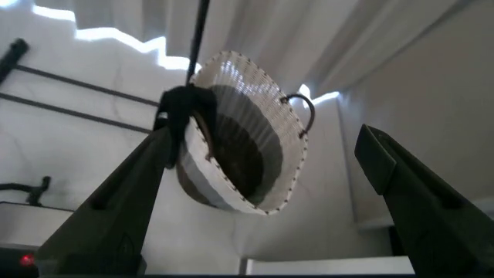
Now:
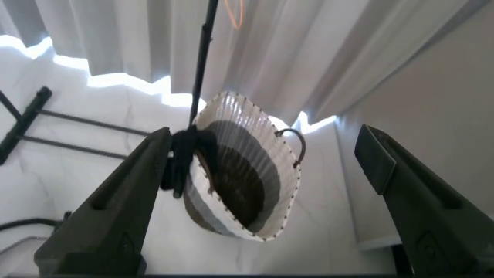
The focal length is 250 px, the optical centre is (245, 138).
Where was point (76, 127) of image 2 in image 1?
[58, 86]
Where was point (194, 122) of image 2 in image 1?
[191, 81]
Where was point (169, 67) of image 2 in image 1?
[164, 27]
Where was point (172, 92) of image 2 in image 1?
[167, 54]
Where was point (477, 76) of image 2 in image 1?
out of view
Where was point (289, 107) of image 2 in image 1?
[291, 78]
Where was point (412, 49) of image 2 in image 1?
[431, 19]
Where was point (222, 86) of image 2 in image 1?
[223, 48]
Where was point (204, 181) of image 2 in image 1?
[202, 146]
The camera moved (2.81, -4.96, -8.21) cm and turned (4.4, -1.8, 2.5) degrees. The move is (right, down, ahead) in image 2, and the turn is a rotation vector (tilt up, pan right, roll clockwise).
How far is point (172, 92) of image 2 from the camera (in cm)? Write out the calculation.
Match in image 1: (167, 54)
Lens distortion: small
With the camera's turn undone = (167, 54) rotated by (-4.4, 1.8, -2.5) degrees = (174, 79)
Shift in y = 79 − 92 = -13 px
Pixels from centre = 79 − 138 = -59 px
Depth = (focal length × move down − pixels from centre × move ahead) ÷ shift = (250 × (-4.96) − (-59) × (-8.21)) ÷ (-13) = (-1240 − 484.39) ÷ (-13) = -1724.39 ÷ (-13) = 132.6 cm
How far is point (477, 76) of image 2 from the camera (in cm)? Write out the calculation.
Match in image 1: out of view, so can't triangulate
Depth ≈ 91.6 cm
